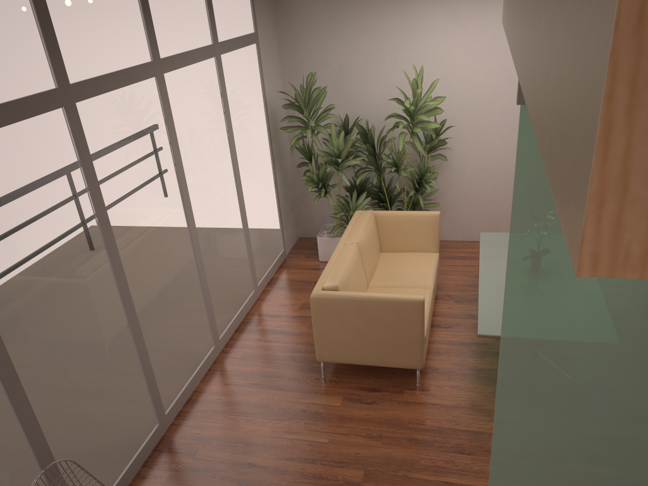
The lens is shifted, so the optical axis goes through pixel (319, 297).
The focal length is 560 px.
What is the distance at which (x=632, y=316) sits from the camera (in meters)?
1.56

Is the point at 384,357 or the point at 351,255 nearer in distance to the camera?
the point at 384,357

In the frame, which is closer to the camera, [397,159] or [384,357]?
[384,357]

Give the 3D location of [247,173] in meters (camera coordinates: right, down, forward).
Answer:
(-0.71, -1.22, 5.52)

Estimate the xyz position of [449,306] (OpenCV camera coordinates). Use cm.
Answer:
(127, 9, 546)

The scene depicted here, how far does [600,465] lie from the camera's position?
1842mm

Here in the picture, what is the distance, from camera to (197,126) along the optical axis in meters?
4.48

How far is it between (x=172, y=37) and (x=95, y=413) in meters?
2.70

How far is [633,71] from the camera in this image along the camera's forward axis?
1.27ft

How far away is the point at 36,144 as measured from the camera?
2.86 m

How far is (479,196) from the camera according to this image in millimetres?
6442

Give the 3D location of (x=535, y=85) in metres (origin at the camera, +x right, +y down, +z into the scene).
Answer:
(0.34, -0.34, 0.89)

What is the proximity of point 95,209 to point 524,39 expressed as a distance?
109 inches

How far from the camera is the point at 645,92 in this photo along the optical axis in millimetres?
393

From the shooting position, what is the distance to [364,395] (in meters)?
4.41

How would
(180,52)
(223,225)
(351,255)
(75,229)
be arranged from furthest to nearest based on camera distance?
(223,225) → (351,255) → (180,52) → (75,229)

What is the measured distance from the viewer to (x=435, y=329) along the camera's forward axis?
16.8 ft

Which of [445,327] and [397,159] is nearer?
[445,327]

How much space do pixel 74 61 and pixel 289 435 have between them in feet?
9.07

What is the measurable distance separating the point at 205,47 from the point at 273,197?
198 centimetres

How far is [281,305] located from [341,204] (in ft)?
4.45

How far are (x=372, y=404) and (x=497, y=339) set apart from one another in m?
1.38

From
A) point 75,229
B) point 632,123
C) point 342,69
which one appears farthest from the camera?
point 342,69
